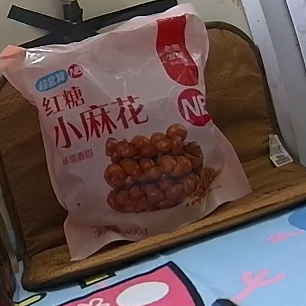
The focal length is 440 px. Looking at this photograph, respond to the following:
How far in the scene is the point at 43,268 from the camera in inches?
16.46

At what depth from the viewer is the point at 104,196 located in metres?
0.428

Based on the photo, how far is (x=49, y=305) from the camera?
1.094ft

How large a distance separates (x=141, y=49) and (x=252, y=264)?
25.9cm

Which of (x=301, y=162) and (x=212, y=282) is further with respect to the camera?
(x=301, y=162)

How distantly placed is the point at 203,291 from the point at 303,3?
419mm

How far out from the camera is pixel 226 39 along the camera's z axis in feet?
1.907

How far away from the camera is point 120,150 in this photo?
16.65 inches

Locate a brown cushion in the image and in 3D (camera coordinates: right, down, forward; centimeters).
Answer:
(256, 169), at (13.5, 2.0, 55.8)

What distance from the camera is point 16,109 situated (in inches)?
18.97

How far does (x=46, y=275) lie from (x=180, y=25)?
0.311 m

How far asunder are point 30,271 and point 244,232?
0.707 feet

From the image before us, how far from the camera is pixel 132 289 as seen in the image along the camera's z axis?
1.060 feet

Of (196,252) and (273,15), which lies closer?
(196,252)

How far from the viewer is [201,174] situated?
0.452 m

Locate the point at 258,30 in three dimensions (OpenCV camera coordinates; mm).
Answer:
(153, -173, 586)

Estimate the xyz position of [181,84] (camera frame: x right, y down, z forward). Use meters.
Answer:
(0.031, -0.072, 0.456)
